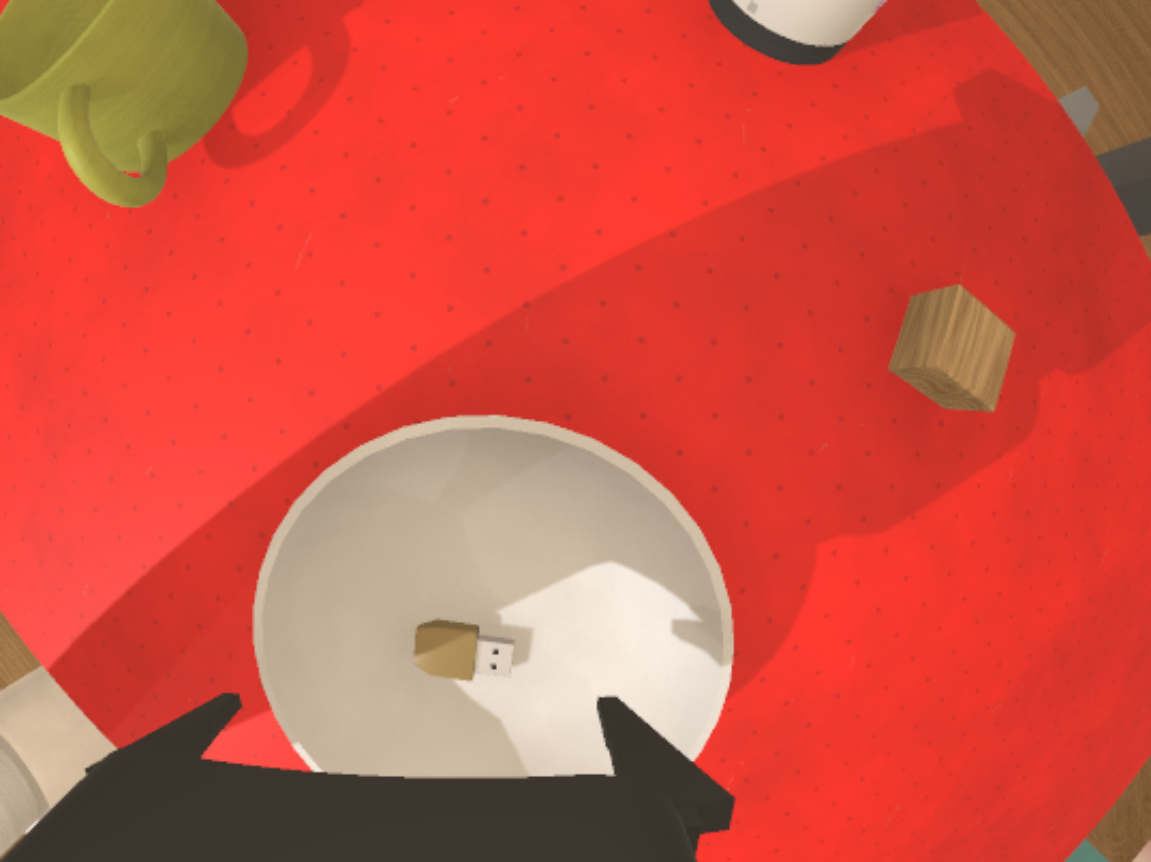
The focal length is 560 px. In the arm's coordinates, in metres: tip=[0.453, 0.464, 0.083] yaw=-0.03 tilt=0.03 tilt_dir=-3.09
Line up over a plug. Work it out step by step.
Plug: at (461, 651)
Going straight down, the gripper lands at: (428, 657)
Error right in the image ≈ 0.011 m
Error up in the image ≈ 0.002 m
Image right, in the arm's axes = (cos(yaw), sin(yaw)) = (cos(-0.03), sin(-0.03)) = (1.000, -0.030)
Image up, in the arm's axes = (-sin(yaw), cos(yaw)) = (0.030, 1.000)
Move = error right × image right + error up × image up = 0.011 × (1.000, -0.030) + 0.002 × (0.030, 1.000) = (0.011, 0.002) m
Target = tip + move = (0.453, 0.464) + (0.011, 0.002) = (0.464, 0.466) m
Distance to move = √(0.011² + 0.002²) = 0.011 m
Lined up already (within 0.02 m)? 0.011 < 0.02, so yes
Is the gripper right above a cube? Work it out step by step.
Cube: at (953, 349)
Going straight down, the gripper lands at: (428, 657)
Error right in the image ≈ 0.166 m
Error up in the image ≈ 0.097 m
Image right, in the arm's axes = (cos(yaw), sin(yaw)) = (cos(-0.03), sin(-0.03)) = (1.000, -0.030)
Image up, in the arm's axes = (-sin(yaw), cos(yaw)) = (0.030, 1.000)
Move = error right × image right + error up × image up = 0.166 × (1.000, -0.030) + 0.097 × (0.030, 1.000) = (0.169, 0.092) m
Target = tip + move = (0.453, 0.464) + (0.169, 0.092) = (0.622, 0.556) m
Distance to move = √(0.169² + 0.092²) = 0.192 m
Lined up (within 0.02 m)? 0.192 ≥ 0.02, so no
